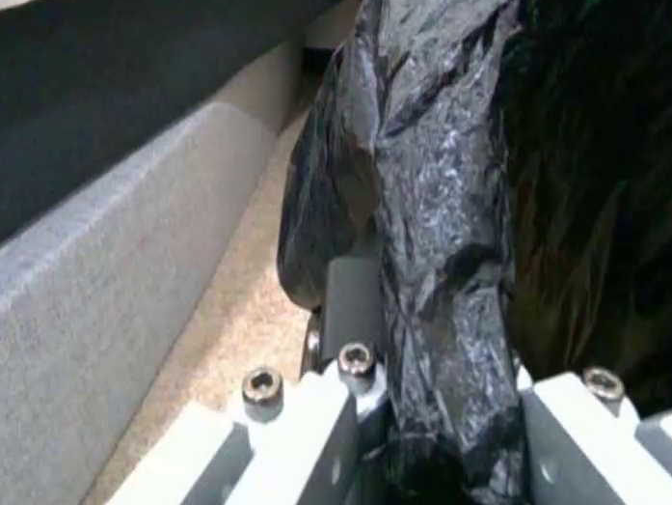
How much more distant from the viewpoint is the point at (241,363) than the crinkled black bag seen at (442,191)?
42.9 centimetres.
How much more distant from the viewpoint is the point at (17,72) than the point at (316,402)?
24.1 centimetres.
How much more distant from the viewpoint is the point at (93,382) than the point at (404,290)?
31.3 centimetres.
